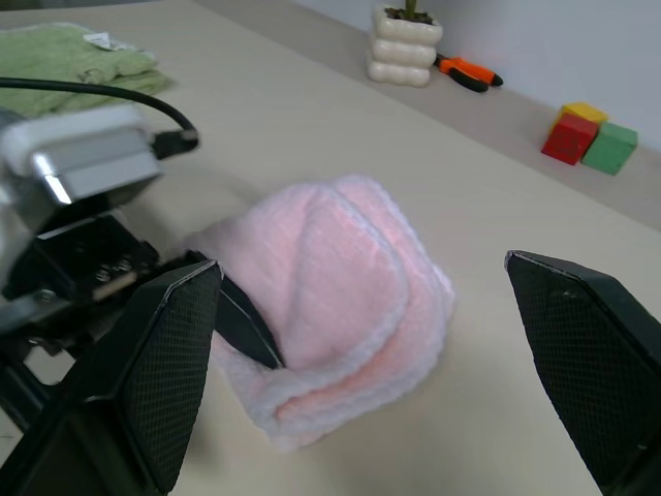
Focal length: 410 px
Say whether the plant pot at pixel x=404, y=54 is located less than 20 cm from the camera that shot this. no
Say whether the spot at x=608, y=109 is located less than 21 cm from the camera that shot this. no
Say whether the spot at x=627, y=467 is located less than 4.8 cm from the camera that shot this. no
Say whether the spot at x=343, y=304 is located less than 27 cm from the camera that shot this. yes
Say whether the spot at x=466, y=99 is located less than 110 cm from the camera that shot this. yes
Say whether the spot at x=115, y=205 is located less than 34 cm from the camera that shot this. yes
